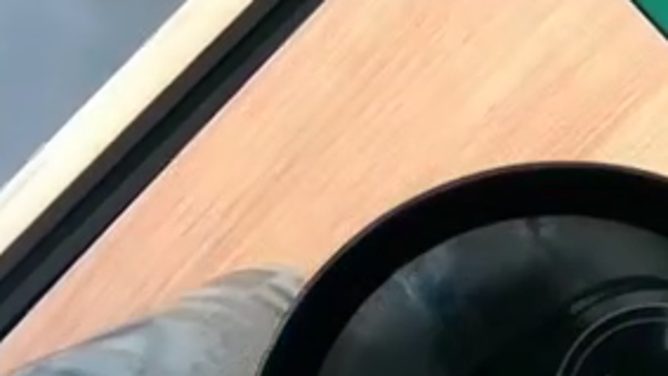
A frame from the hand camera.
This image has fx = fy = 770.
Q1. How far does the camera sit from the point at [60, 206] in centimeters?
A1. 29.0

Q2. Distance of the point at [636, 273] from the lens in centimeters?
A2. 8.0

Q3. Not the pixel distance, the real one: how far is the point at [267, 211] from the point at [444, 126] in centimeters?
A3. 6.2

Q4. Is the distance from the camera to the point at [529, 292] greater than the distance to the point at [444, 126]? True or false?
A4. false

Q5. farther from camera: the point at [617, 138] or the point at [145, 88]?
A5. point at [145, 88]

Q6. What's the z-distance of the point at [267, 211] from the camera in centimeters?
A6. 24.9

